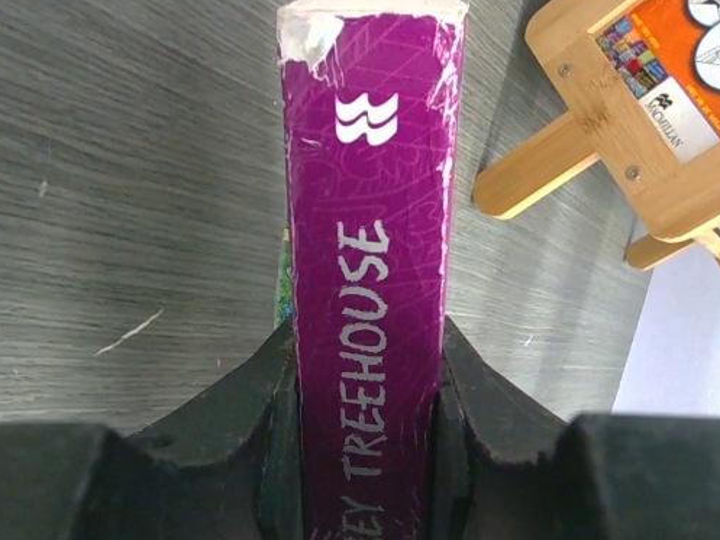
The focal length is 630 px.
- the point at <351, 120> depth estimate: 8 centimeters
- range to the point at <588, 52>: 32 centimeters
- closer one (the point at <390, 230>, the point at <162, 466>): The point at <162, 466>
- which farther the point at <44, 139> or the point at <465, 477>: The point at <44, 139>
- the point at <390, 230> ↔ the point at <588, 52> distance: 29 centimeters
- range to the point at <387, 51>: 8 centimeters
